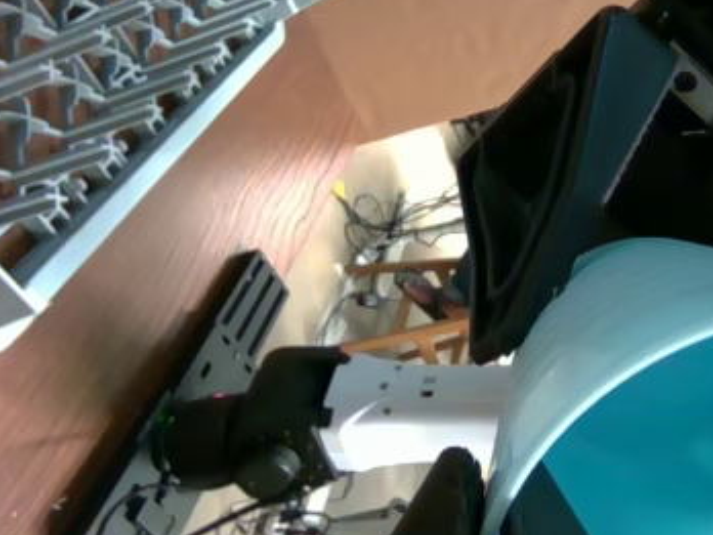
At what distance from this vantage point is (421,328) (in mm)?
2146

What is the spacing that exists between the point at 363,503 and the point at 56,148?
6.480 ft

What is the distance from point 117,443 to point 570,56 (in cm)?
47.0

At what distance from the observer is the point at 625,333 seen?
0.251 feet

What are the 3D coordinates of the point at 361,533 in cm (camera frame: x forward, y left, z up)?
(193.0, -2.2, -75.2)

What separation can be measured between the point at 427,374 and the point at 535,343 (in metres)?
0.34

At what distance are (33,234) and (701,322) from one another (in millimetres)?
487

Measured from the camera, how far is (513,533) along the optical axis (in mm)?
67

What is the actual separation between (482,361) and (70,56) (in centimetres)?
43.4

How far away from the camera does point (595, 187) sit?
0.12 meters

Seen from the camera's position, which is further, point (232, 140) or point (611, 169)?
point (232, 140)

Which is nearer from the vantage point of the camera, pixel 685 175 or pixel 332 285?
pixel 685 175

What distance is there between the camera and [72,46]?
472mm

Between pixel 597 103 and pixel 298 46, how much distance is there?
76.2 centimetres

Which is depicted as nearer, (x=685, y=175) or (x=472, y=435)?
(x=685, y=175)

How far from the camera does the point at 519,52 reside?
82.4 cm

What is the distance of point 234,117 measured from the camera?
0.70 m

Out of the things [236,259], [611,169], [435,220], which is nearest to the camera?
[611,169]

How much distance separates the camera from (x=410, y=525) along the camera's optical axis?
70 millimetres

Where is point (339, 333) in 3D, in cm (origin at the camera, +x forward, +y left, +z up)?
(252.1, 5.3, -24.0)

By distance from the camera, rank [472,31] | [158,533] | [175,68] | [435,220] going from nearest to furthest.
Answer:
[158,533]
[175,68]
[472,31]
[435,220]

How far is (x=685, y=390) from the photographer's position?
0.421 ft

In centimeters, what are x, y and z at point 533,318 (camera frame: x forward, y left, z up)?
(11.9, -3.2, -0.9)
